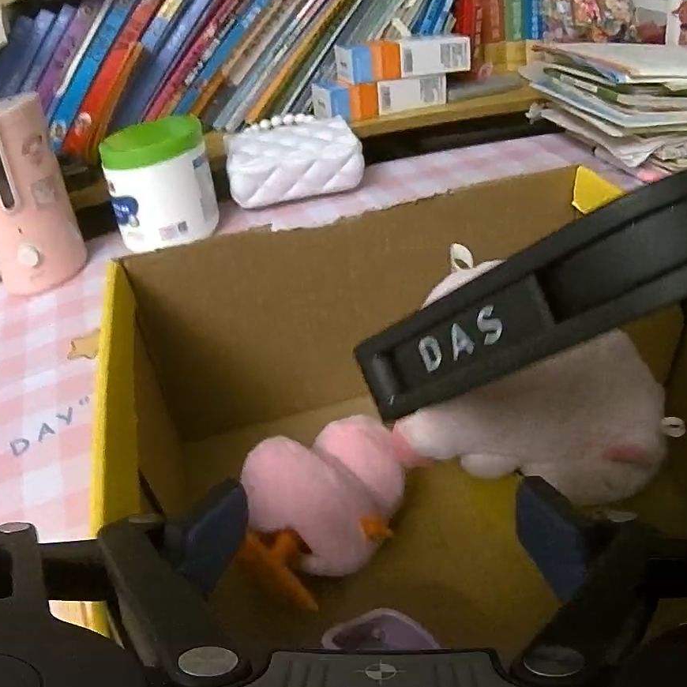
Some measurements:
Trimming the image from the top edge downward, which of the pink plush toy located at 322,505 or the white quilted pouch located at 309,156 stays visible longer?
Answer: the pink plush toy
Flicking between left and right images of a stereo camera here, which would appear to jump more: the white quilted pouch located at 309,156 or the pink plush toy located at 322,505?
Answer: the pink plush toy
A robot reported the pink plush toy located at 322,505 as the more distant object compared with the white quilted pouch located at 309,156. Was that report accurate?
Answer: no
